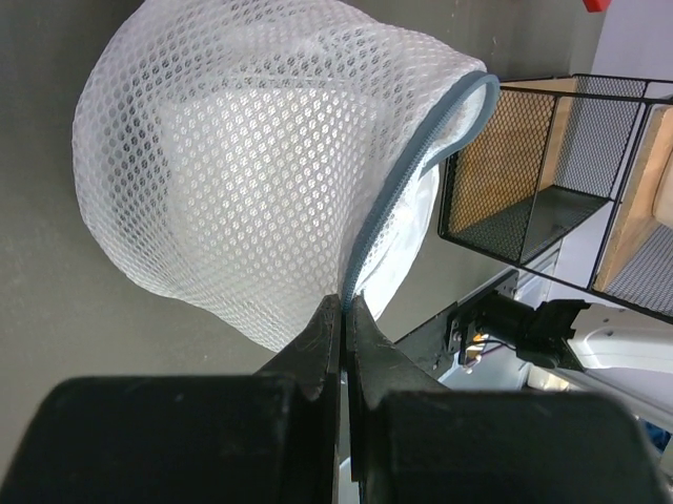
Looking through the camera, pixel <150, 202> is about 0.155 metres away.
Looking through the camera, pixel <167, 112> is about 0.145 metres away.
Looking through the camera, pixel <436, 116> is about 0.118 metres away.
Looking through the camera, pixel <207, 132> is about 0.142 metres away.
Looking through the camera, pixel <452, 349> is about 0.575 metres away.
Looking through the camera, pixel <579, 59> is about 0.583 metres away.
